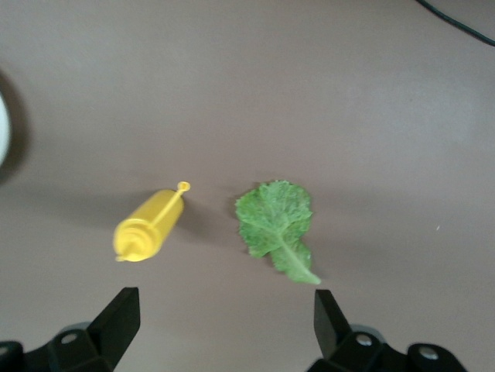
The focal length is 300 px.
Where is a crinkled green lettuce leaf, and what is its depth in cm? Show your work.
Position in the image: (274, 213)
Opposite edges: (270, 183), (281, 270)
Span in pixels = sqrt((281 - 270)^2 + (270 - 183)^2) = 88 px
True span ≈ 13.5 cm
Depth = focal length * true span / span in pixels = 300 * 13.5 / 88 = 46.0 cm
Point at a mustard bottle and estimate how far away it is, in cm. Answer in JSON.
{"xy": [140, 235], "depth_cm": 30.4}
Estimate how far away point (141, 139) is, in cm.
42.7
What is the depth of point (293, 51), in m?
0.407
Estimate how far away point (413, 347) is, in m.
0.099
